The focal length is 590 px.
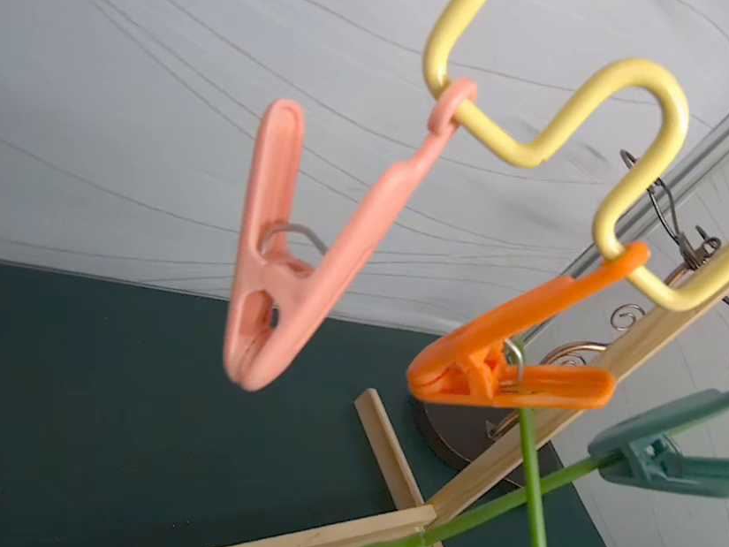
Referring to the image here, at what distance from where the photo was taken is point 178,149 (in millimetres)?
495

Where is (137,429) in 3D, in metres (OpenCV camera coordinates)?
(-0.156, 0.106, 0.460)

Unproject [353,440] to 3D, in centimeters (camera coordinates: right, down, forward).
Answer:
(-0.7, 14.9, 57.0)

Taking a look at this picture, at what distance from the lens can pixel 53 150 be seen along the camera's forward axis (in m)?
0.47

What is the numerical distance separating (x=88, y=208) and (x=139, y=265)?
66 mm

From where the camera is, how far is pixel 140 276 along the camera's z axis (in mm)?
561

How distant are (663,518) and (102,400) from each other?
643 mm

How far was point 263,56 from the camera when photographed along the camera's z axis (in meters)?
0.46

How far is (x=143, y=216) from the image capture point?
527mm

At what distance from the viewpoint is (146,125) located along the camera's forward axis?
0.47 metres

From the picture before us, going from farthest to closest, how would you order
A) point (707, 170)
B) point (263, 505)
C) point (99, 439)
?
1. point (707, 170)
2. point (263, 505)
3. point (99, 439)

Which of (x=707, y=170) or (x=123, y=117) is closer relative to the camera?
(x=123, y=117)

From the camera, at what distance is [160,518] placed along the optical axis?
424 millimetres

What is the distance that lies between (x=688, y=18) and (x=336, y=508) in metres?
0.55

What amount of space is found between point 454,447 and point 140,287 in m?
0.33

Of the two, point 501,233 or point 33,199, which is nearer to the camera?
point 33,199

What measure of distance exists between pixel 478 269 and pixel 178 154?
39.4cm

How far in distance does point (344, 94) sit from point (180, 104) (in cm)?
12.1

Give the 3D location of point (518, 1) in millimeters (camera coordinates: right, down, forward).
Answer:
(128, -207, 484)

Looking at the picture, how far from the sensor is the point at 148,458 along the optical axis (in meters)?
0.45

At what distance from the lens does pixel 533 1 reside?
0.49 metres

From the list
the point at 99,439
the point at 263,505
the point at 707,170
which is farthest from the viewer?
the point at 707,170
